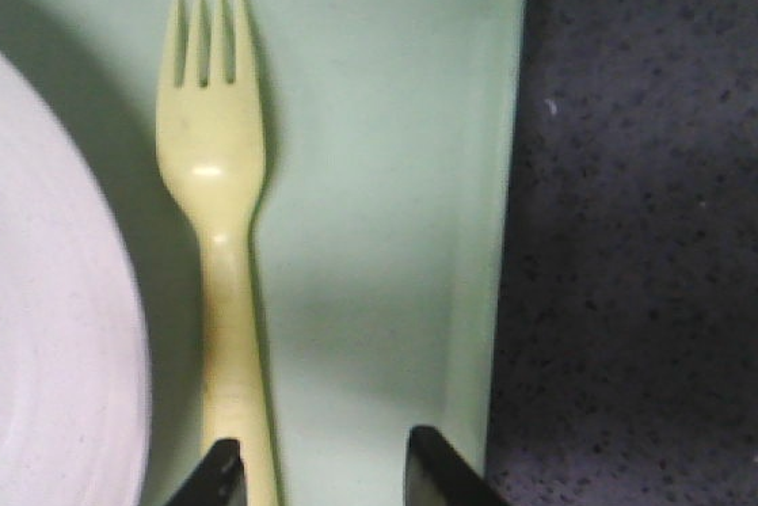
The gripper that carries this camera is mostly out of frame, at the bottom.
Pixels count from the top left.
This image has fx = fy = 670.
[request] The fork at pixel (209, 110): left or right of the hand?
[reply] That's left.
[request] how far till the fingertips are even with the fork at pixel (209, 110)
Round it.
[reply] Roughly 7cm ahead of the tips.
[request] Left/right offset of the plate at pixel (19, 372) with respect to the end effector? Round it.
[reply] 8cm left or so.
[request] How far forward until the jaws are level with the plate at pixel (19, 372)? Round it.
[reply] Looks like 6cm.
